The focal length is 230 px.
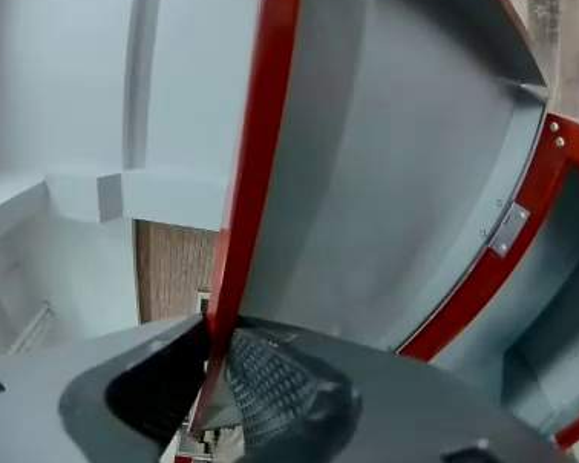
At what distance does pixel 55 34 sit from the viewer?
75.0 cm

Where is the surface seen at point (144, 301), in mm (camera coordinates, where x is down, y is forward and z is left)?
(874, 2326, 1629)

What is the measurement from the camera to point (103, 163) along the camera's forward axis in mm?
1371

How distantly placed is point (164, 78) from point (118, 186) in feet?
3.05

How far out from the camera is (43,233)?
152.3 centimetres

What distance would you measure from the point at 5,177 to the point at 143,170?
49.60 inches

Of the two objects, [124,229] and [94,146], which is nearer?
[94,146]

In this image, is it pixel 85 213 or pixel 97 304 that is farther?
pixel 97 304

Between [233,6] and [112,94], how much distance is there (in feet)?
3.64

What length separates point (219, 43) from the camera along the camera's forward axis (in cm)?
129.9

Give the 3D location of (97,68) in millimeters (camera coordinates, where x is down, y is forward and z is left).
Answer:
(-1169, 1014, 1293)

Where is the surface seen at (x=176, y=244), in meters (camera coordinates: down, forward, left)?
(0.147, 2.053, 1.065)

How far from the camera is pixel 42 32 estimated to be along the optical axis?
689 mm

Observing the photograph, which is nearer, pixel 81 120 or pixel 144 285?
pixel 81 120

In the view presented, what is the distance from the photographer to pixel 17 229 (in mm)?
1399

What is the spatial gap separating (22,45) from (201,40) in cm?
154.1

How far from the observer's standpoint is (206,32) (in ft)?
4.03

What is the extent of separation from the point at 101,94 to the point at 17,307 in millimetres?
3009

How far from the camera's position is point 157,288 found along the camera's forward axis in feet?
7.46

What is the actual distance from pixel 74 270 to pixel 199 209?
1703 mm

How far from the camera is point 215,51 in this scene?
1.32 metres
